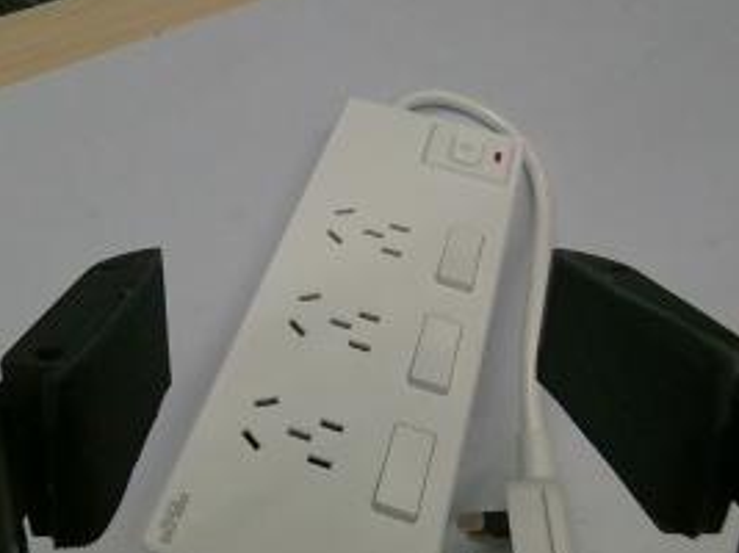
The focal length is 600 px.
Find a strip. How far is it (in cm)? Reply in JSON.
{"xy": [339, 355], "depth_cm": 21.0}
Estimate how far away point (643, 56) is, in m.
0.34
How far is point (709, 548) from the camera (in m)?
0.20
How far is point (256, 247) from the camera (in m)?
0.27
